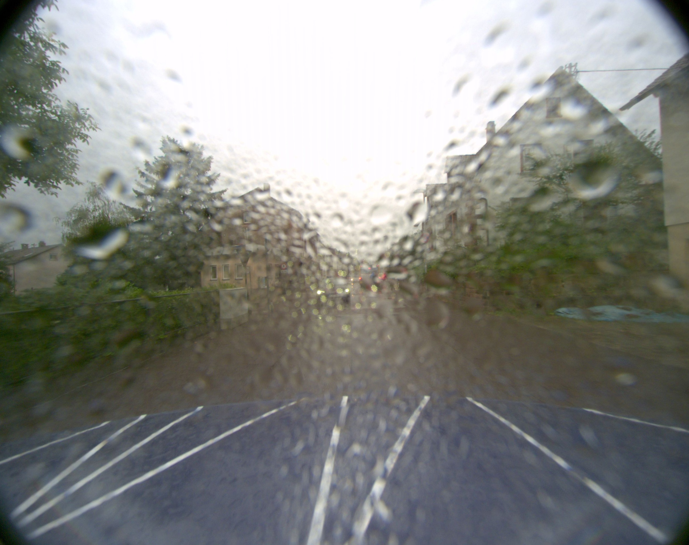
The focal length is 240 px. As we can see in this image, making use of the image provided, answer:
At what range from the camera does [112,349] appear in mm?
3849

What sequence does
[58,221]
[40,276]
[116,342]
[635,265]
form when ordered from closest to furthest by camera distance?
[116,342]
[635,265]
[58,221]
[40,276]

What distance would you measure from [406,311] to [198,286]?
81.6 feet

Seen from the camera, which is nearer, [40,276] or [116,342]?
[116,342]

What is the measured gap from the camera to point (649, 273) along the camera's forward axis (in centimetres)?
752

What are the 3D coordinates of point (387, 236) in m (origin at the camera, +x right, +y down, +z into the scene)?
(7.38, -6.77, 42.55)

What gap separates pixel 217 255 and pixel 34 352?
2109 centimetres

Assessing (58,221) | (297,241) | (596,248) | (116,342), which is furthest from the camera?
(58,221)

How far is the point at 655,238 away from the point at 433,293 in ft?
26.6

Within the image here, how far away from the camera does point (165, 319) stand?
5058 mm

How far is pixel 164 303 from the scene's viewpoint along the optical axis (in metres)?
5.03

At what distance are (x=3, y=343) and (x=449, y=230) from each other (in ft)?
59.4

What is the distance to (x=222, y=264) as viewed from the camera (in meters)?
22.1

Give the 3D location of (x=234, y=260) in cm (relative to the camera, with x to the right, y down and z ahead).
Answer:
(-998, -131, 2161)

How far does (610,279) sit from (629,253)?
2.31 meters

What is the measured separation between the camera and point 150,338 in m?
4.61

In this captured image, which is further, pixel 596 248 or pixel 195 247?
pixel 195 247

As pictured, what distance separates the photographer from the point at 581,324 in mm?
6531

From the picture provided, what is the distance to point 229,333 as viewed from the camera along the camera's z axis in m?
6.71

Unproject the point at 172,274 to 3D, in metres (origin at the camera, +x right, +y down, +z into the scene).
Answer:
(-16.09, -0.09, 22.51)

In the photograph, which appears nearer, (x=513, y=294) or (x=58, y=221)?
(x=513, y=294)

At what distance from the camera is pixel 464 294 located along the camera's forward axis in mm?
9732

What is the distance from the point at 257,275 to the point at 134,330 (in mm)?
17493
